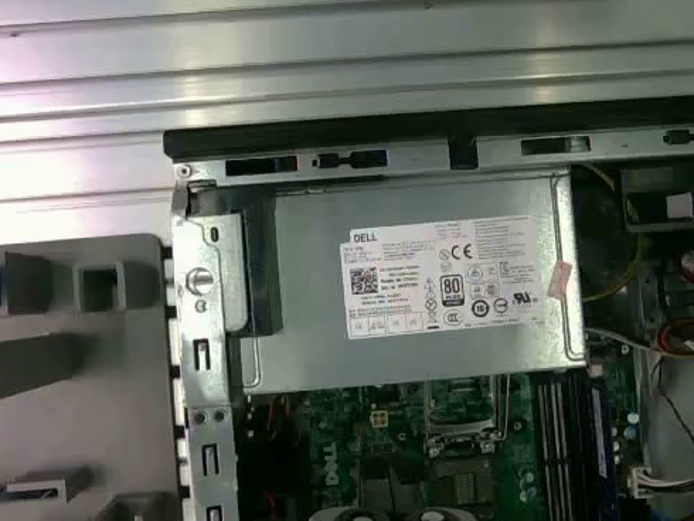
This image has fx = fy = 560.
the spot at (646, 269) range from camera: 14.3 inches
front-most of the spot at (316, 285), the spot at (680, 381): the spot at (316, 285)
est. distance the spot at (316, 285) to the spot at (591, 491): 9.8 inches
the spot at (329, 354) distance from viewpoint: 8.6 inches
